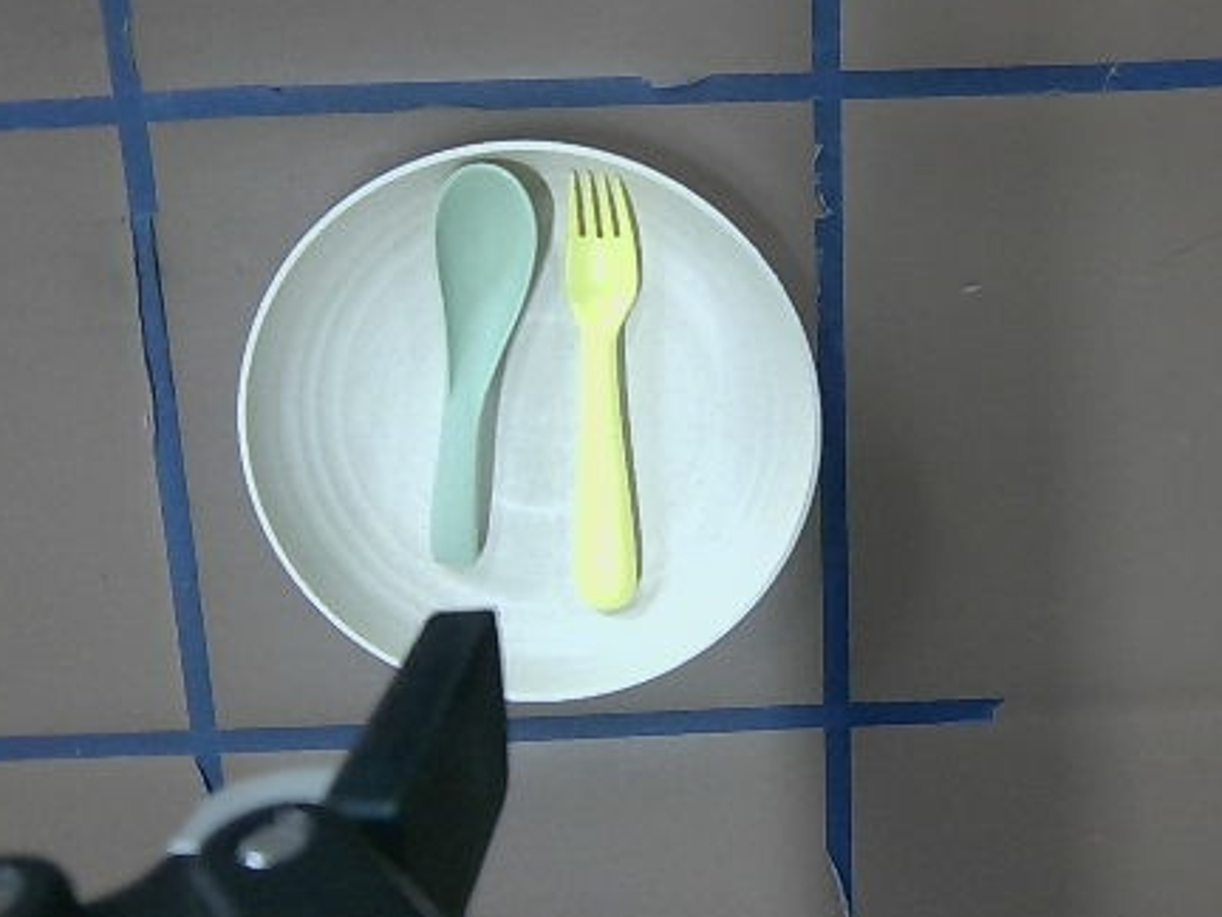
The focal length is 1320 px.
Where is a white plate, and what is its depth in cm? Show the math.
Pixel: (340, 389)
Edge pixels: (250, 333), (811, 500)
Apparent size = sqrt((811 - 250)^2 + (500 - 333)^2) = 585 px
Real size: about 20.4 cm
Distance from the camera = focal length * real size / apparent size = 1320 * 20.4 / 585 = 46.0 cm
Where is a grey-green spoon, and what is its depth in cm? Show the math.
Pixel: (485, 233)
Edge pixels: (480, 551), (487, 166)
Apparent size = sqrt((487 - 480)^2 + (551 - 166)^2) = 385 px
Real size: about 14.1 cm
Distance from the camera = focal length * real size / apparent size = 1320 * 14.1 / 385 = 48.3 cm
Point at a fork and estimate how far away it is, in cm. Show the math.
Pixel: (598, 241)
Edge pixels: (602, 176), (602, 609)
Apparent size = 609 - 176 = 433 px
Real size: about 15.6 cm
Distance from the camera = focal length * real size / apparent size = 1320 * 15.6 / 433 = 47.6 cm
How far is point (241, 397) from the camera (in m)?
0.452
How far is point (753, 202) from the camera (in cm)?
46.7
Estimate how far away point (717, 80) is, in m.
0.457
